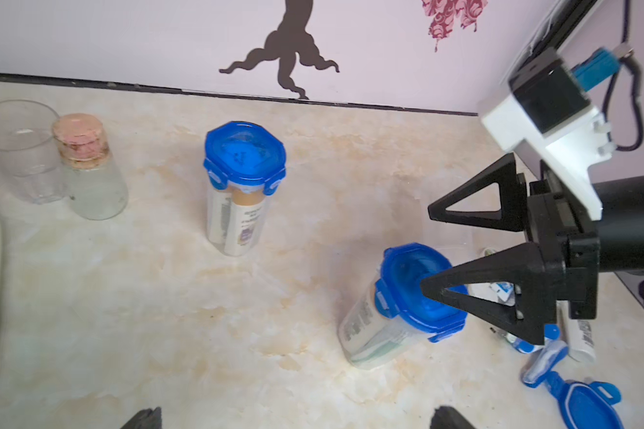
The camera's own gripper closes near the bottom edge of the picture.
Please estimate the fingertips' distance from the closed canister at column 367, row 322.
It measures 25.4 cm.

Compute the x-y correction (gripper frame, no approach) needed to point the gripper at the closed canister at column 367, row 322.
Move 7.8 cm right and 13.1 cm down.

